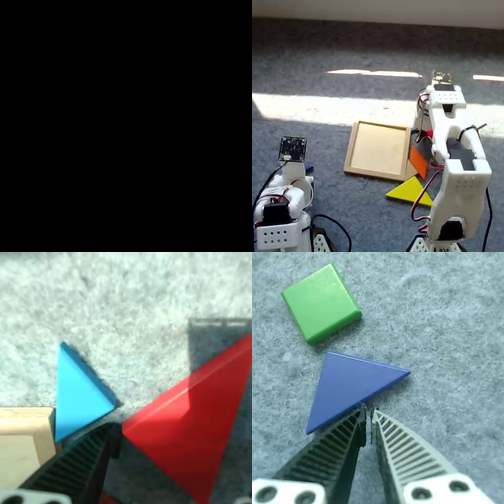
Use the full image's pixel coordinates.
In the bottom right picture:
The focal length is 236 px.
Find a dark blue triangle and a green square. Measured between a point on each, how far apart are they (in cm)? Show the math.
Dark blue triangle: at (350, 386), depth ≈ 12.7 cm
Green square: at (321, 301), depth ≈ 13.4 cm
Offset in the image plane ≈ 5.1 cm
Depth offset = 13.4 - 12.7 = 0.7 cm
Straight-line distance = sqrt(offset in the image plane^2 + depth offset^2) = sqrt(5.1^2 + 0.7^2) = 5.1 cm
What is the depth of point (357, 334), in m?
0.140
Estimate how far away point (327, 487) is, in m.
0.077
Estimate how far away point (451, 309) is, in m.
0.136
